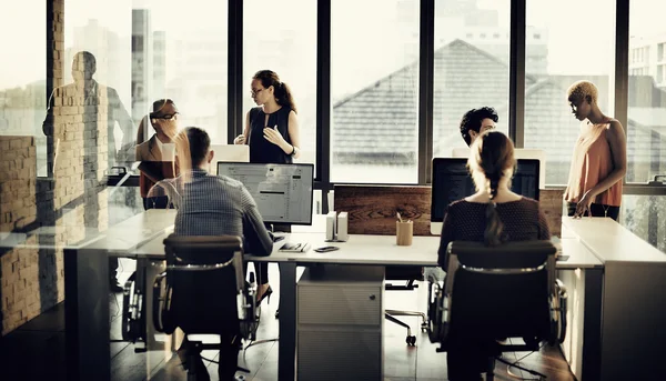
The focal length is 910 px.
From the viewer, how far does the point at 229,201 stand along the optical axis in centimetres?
419

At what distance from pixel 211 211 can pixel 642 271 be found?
2.02 m

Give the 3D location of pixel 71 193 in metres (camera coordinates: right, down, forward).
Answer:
(-1.00, 0.01, 3.49)

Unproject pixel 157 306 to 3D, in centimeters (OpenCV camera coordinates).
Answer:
(-78, 51, 402)

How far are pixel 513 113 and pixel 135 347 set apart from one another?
4183 mm

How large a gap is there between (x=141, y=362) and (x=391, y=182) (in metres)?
3.57

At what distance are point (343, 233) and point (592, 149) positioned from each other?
1809 mm

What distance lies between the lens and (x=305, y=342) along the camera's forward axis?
173 inches

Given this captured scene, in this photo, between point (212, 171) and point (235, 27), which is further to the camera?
point (235, 27)

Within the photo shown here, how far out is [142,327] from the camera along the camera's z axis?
4.11 m

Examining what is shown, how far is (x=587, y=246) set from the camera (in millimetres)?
4617

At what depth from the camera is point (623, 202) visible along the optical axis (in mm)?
7250

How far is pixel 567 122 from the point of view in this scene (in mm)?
7355

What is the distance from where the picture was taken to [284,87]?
19.9 feet

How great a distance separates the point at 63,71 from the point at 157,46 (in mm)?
2257

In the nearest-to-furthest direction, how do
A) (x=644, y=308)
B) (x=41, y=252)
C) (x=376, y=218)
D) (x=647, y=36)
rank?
(x=41, y=252) < (x=644, y=308) < (x=376, y=218) < (x=647, y=36)

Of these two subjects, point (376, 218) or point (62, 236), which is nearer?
point (62, 236)

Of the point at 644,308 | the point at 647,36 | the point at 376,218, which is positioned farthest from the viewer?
the point at 647,36

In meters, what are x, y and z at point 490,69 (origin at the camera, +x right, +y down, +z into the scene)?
(1.28, -0.99, 7.43)

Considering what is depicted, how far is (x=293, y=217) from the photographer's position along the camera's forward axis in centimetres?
489

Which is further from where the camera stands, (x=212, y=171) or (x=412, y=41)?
(x=412, y=41)

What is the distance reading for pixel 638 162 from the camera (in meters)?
7.21

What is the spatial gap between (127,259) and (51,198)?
0.87 m
